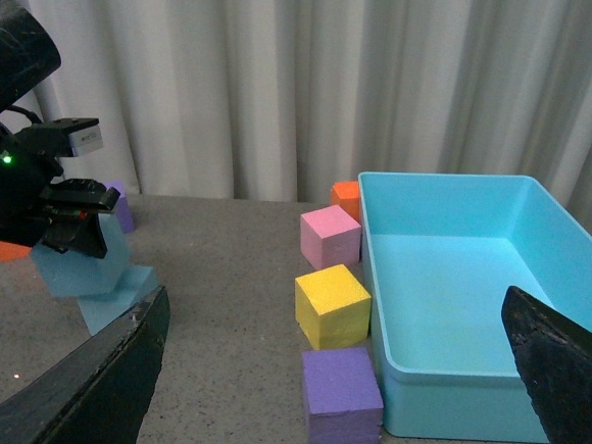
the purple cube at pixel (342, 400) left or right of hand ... Right
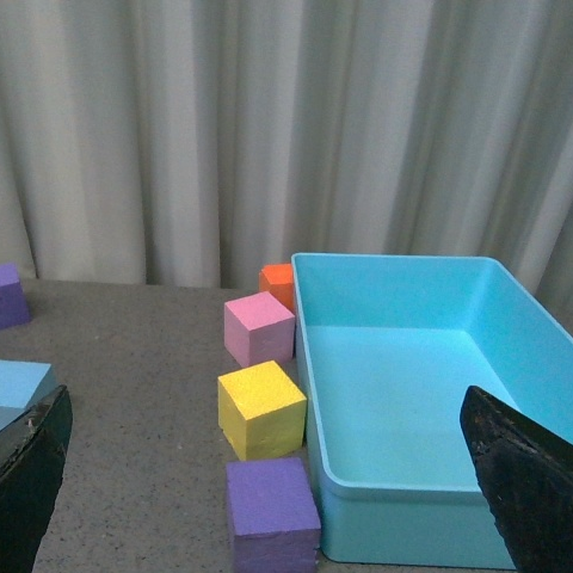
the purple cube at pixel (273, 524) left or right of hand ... Right
